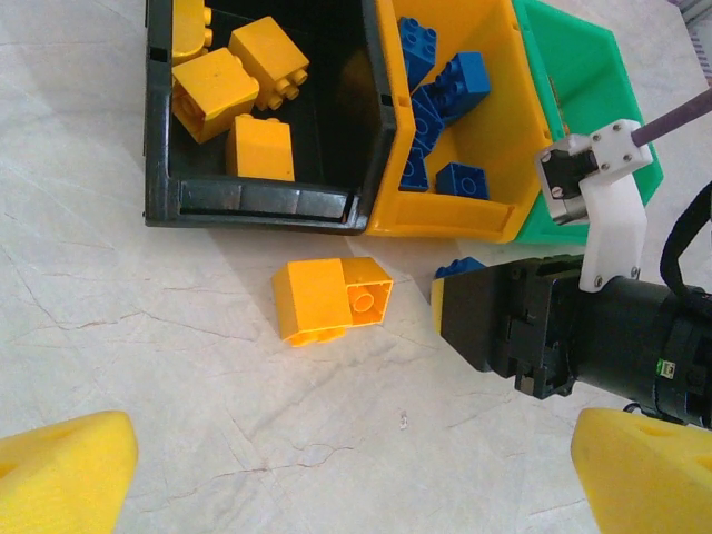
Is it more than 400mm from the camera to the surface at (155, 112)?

no

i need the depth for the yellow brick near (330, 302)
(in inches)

9.3in from the camera.

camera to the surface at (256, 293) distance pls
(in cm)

That's 25.2cm.

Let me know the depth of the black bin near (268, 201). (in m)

Its depth is about 0.231m.

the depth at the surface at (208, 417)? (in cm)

It's 22.2cm away.

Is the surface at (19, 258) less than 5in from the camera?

no

